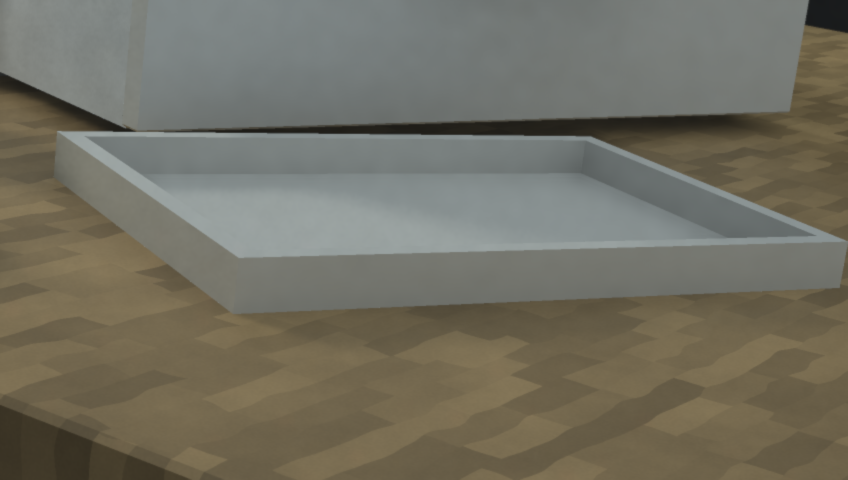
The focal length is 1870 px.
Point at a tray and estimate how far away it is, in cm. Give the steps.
Position in the image: (429, 210)
Endpoints: (113, 222), (815, 228)
Apparent size = √((815 - 113)² + (228 - 222)²) = 702 px
Real size ≈ 25.2 cm
Distance from the camera = focal length · real size / apparent size = 1870 · 25.2 / 702 = 67.1 cm
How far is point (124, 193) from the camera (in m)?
0.63
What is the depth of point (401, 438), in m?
0.47
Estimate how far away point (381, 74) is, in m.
0.80
